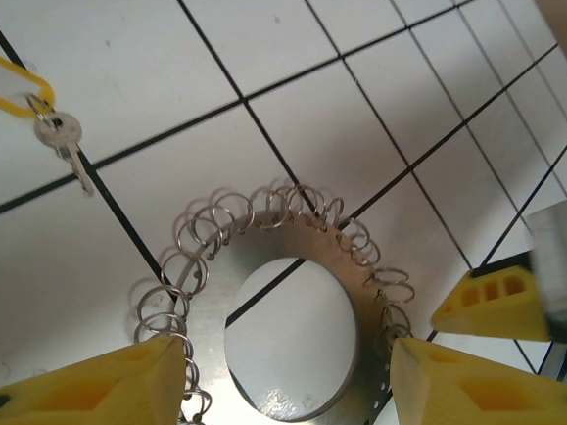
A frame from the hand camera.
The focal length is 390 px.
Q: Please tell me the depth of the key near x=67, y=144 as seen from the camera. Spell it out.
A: Seven inches.
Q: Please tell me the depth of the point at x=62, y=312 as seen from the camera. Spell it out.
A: Six inches.
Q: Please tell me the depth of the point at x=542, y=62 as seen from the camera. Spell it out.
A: Nineteen inches.
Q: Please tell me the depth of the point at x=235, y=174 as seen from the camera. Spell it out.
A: Nine inches.
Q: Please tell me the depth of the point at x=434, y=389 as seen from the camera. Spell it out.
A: Three inches.
